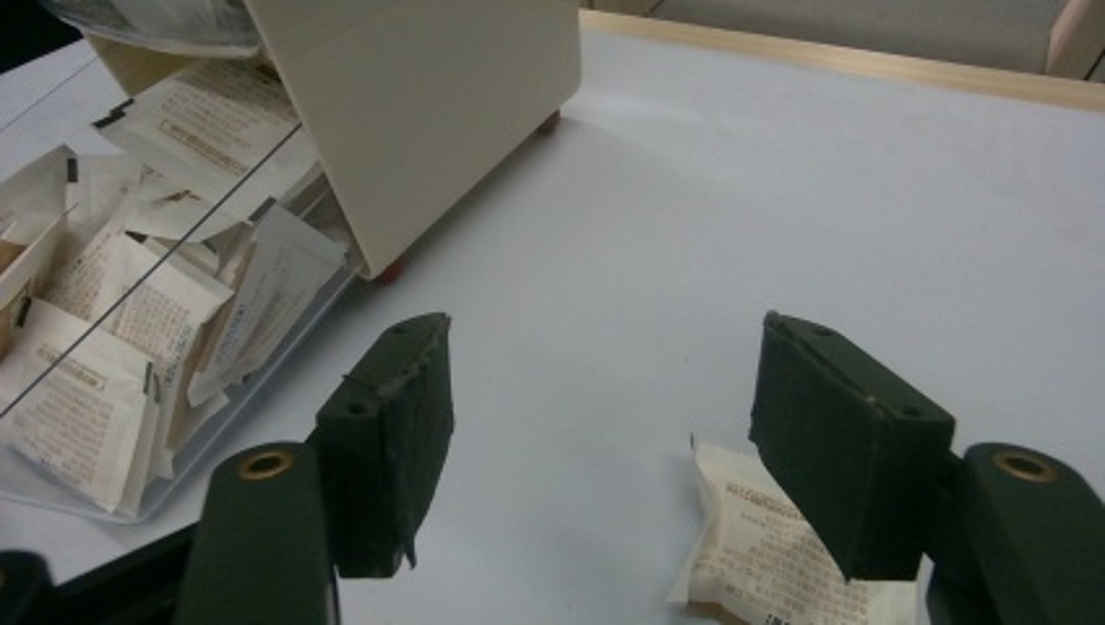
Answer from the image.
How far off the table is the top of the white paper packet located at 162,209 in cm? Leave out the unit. 7.5
